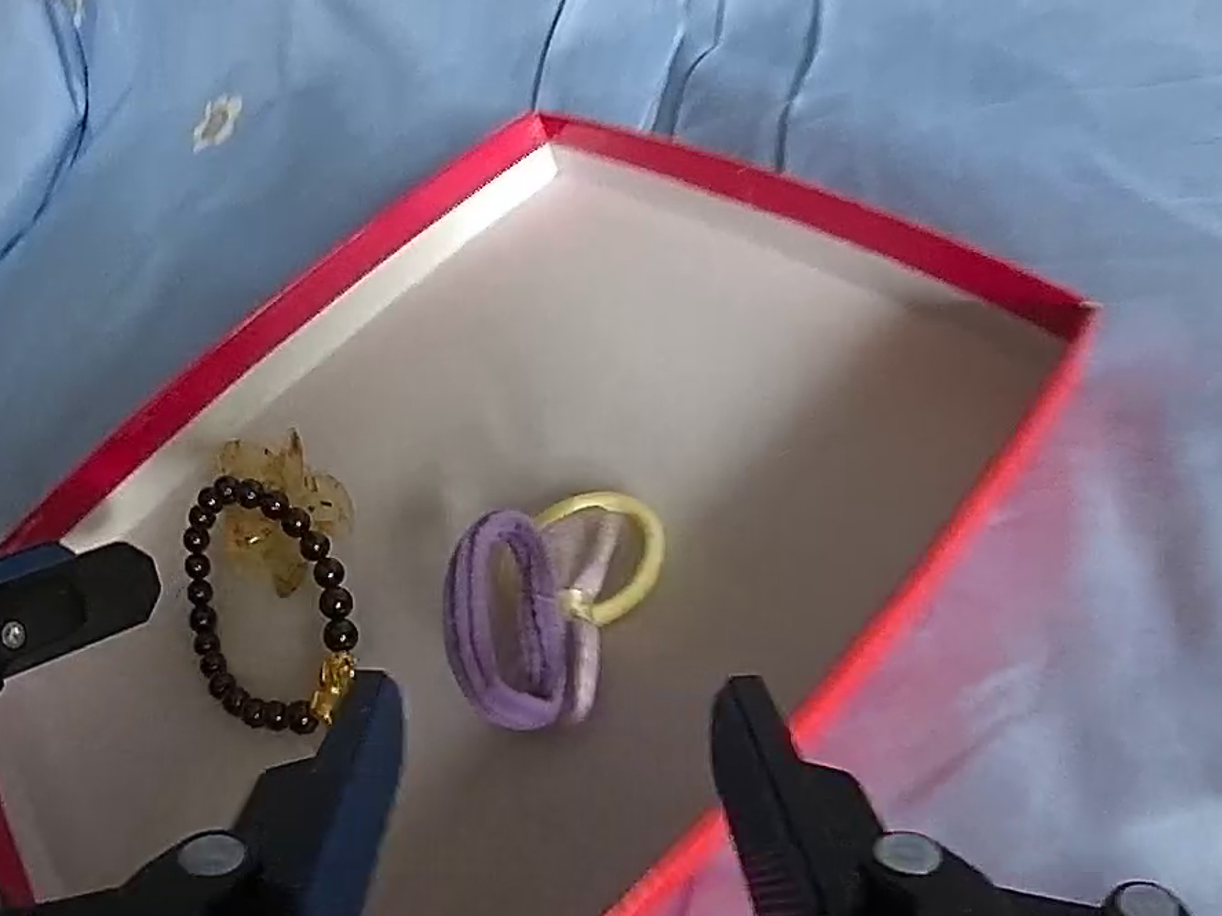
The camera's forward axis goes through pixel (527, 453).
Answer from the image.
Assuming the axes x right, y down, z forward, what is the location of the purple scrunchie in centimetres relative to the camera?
(0.2, 3.5, 17.4)
